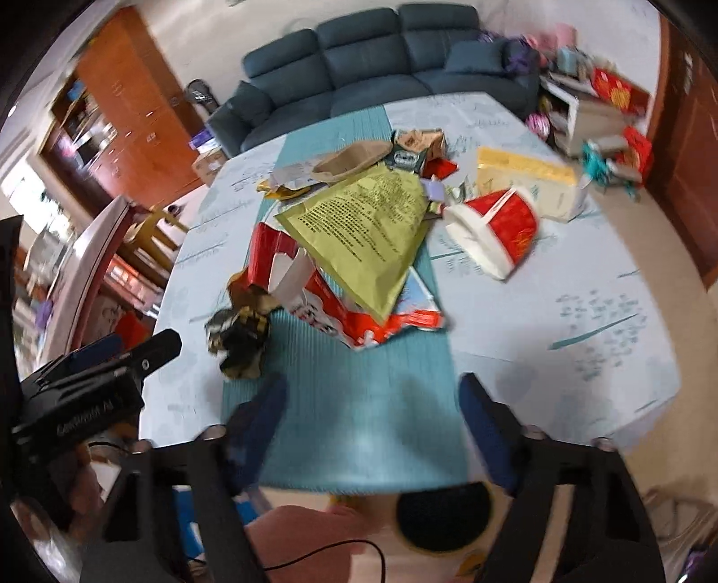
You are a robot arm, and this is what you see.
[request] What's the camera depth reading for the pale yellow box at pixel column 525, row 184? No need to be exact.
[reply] I'd estimate 9 in.
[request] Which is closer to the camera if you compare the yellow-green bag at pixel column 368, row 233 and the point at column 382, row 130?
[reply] Going with the yellow-green bag at pixel column 368, row 233.
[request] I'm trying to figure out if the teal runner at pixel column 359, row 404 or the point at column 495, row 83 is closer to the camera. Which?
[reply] The teal runner at pixel column 359, row 404, I think.
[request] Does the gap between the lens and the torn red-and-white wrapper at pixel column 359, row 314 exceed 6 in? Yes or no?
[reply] yes
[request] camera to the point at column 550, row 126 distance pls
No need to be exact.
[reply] Looks like 42 in.
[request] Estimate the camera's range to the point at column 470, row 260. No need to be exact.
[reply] Maybe 10 in.
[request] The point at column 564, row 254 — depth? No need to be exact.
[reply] Around 9 in.
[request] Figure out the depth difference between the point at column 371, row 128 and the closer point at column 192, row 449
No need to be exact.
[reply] Estimated 14 in.
